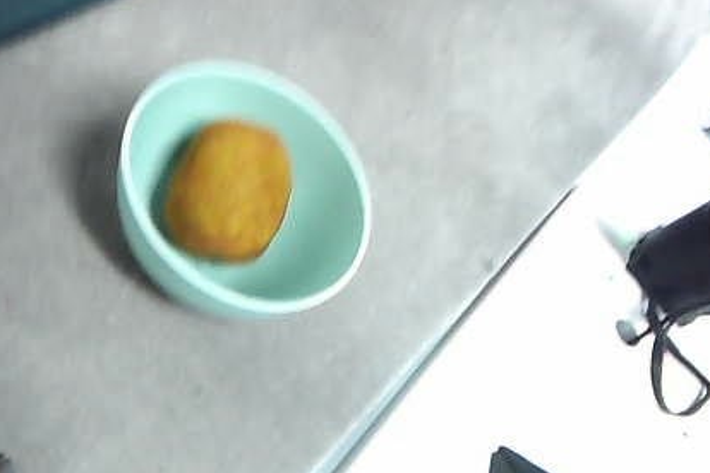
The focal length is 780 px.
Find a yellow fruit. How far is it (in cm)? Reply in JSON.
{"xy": [228, 194], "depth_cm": 35.2}
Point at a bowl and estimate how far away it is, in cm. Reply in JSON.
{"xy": [312, 257], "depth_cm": 37.5}
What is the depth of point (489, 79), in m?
0.54
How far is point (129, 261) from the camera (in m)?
0.36
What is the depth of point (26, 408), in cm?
31.7
